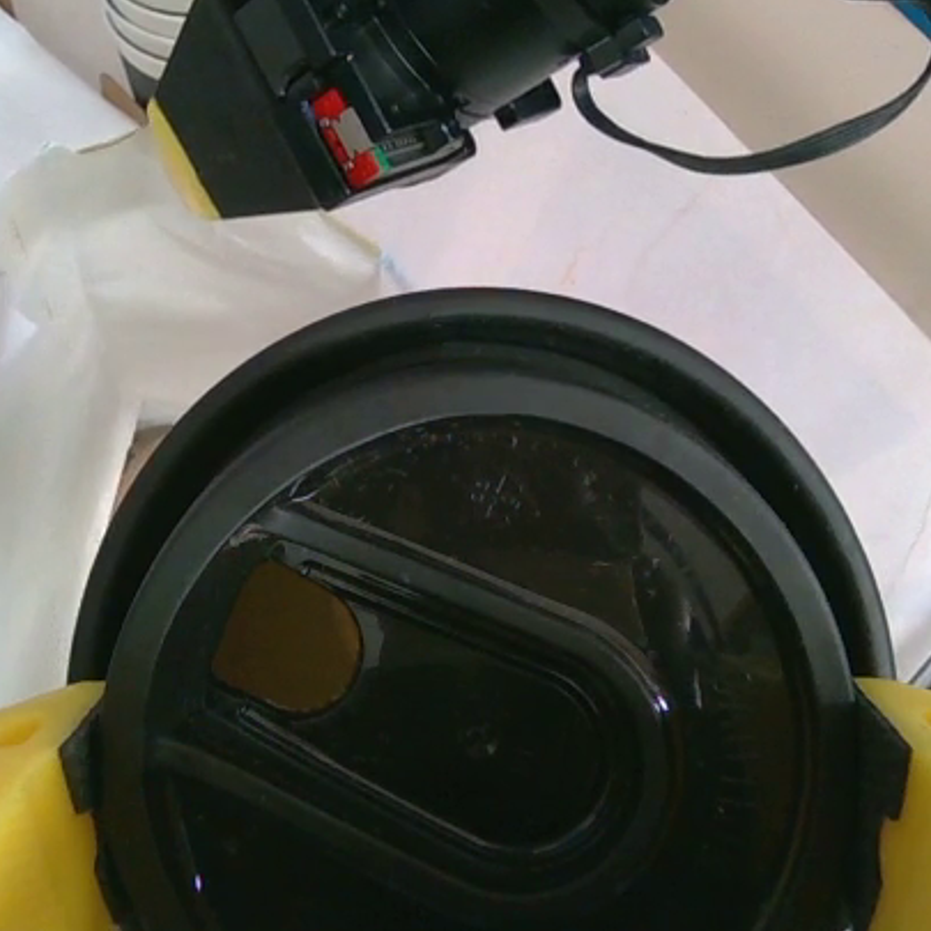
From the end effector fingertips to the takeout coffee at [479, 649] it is 1.1 centimeters.
